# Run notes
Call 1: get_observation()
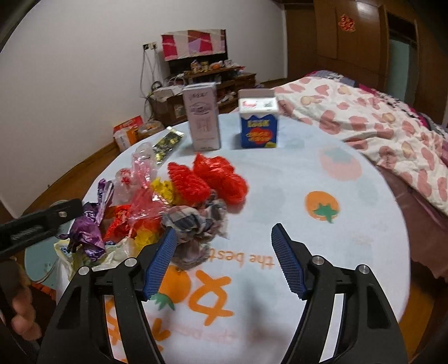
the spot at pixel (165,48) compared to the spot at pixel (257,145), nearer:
spot at pixel (257,145)
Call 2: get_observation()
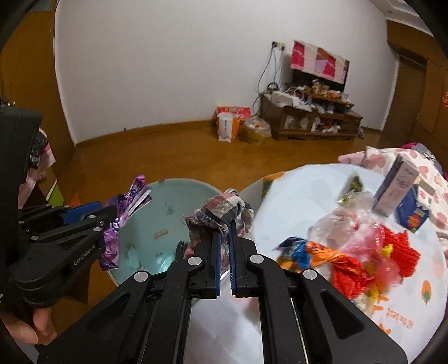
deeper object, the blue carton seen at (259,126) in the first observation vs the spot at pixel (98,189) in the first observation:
blue carton seen at (259,126) in the first observation
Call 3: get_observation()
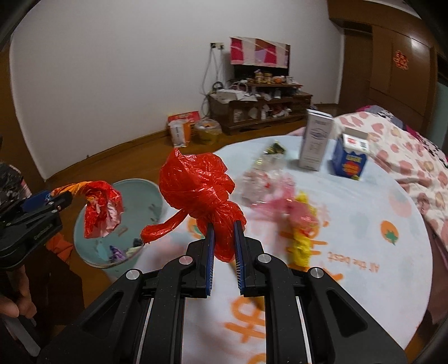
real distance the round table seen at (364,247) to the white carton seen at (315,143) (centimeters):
22.9
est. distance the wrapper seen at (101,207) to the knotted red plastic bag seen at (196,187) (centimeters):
12.3
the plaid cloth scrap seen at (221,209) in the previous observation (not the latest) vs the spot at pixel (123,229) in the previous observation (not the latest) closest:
plaid cloth scrap seen at (221,209) in the previous observation (not the latest)
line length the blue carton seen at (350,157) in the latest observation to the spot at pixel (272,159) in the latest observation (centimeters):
19.6
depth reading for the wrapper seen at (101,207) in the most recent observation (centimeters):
15.6
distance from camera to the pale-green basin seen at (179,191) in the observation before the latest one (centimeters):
32.9
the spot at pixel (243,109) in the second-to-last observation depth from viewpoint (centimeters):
170.4
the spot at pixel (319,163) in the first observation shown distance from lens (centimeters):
27.6
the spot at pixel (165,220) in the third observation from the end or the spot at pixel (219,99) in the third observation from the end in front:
spot at pixel (165,220) in the third observation from the end
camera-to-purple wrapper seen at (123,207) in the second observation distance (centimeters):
19.3
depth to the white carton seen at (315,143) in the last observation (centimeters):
32.0
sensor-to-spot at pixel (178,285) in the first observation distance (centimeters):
16.3
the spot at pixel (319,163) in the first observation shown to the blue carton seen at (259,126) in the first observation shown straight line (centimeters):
13.1
